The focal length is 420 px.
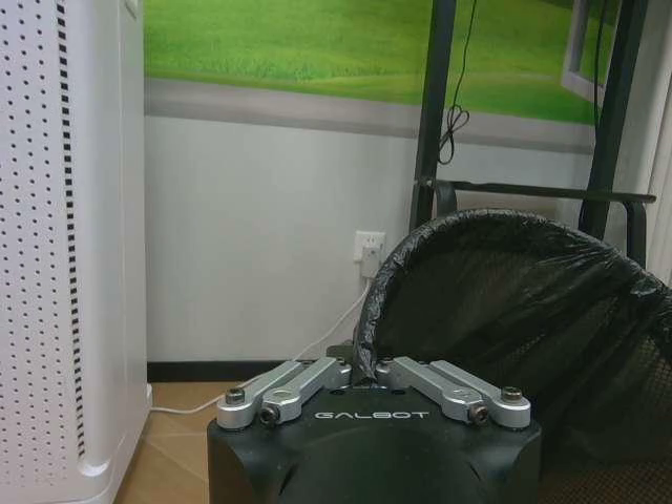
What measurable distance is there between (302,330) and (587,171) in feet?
3.169

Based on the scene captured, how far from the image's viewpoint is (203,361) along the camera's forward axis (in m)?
1.126

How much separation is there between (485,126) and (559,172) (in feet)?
0.913

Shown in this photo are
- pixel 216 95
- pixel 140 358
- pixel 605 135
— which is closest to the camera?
pixel 140 358

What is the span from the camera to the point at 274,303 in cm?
113.2

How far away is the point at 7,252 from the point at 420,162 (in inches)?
31.86

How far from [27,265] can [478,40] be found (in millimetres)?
1119

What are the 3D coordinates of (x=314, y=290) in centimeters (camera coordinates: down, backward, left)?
(8.6, -114.5, 6.5)

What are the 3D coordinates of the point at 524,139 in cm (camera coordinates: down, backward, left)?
(-34.1, -116.9, -53.0)

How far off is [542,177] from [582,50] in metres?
0.361

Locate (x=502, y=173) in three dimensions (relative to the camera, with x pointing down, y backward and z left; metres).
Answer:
(-0.244, -1.179, -0.470)

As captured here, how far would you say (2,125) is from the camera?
47.7cm

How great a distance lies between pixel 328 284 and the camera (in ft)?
3.767

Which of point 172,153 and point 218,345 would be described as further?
point 218,345

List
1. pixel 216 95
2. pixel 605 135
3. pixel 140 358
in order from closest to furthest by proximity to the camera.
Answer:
pixel 140 358
pixel 216 95
pixel 605 135

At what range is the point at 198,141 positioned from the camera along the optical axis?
101.1 centimetres

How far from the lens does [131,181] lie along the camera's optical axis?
697 mm

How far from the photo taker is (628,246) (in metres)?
1.012

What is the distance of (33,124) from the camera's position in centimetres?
48.3

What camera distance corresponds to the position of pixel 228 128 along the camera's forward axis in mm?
1018

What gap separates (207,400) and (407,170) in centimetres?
79.8

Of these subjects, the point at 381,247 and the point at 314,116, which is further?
the point at 381,247
